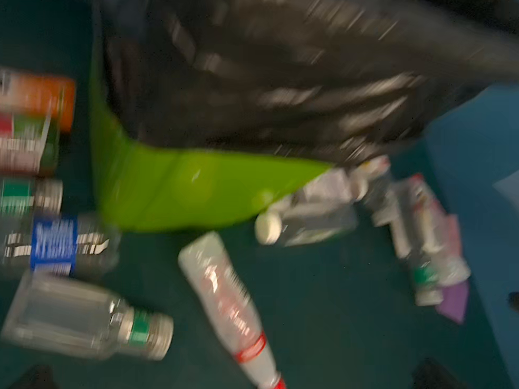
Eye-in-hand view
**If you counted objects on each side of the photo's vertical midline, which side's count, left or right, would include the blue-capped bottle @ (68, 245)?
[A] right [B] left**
B

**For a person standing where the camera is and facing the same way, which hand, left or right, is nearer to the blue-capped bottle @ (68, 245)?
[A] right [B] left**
B

